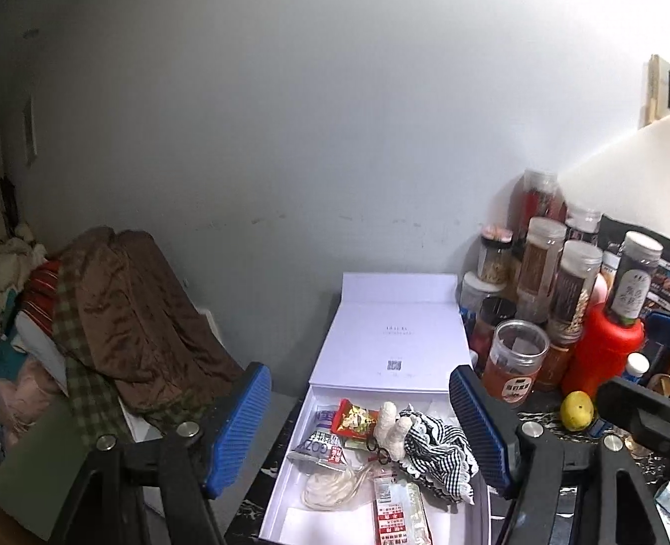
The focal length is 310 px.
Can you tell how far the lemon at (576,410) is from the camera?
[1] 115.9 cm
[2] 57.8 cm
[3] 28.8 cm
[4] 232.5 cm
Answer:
3
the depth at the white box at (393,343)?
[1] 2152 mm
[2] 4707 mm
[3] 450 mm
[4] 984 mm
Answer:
3
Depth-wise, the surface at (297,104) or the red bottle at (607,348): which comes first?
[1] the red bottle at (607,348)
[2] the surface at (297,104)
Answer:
1
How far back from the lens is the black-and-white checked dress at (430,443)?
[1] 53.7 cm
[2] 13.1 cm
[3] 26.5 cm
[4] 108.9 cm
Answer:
3
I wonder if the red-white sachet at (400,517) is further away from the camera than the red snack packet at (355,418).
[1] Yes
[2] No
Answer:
2
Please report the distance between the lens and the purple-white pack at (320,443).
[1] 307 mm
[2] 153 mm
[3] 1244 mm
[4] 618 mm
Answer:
1
